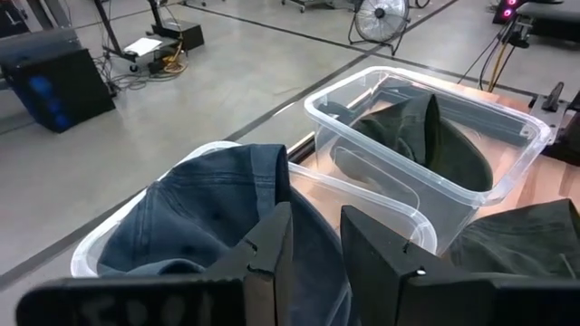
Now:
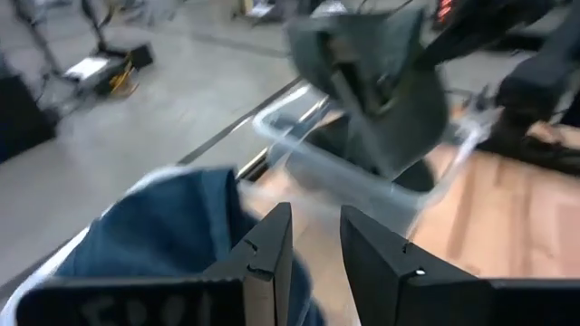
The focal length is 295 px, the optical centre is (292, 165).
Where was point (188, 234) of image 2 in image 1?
[234, 207]
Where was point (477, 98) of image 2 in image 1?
[545, 98]
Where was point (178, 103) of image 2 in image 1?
[224, 84]
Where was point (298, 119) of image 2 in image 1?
[347, 106]
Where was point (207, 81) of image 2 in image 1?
[253, 64]
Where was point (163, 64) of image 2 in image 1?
[212, 46]
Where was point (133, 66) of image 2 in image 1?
[183, 48]
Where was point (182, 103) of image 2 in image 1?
[228, 85]
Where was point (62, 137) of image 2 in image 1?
[119, 109]
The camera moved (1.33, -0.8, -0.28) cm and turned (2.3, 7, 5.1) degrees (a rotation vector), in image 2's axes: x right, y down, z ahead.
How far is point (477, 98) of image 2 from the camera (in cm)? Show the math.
Match in image 1: (545, 98)
Lens distortion: small
Without the rotation = (545, 98) rotated by (-2.3, -7, -5.1) degrees = (481, 97)
Disparity in x = 481 - 477 = 4 px, too small to triangulate
Depth ≈ 70.2 cm
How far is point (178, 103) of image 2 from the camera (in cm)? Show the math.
Match in image 1: (224, 84)
Lens distortion: small
Without the rotation = (224, 84) rotated by (-2.3, -7, -5.1) degrees = (179, 102)
Disparity in x = 179 - 178 = 1 px, too small to triangulate
Depth ≈ 253.8 cm
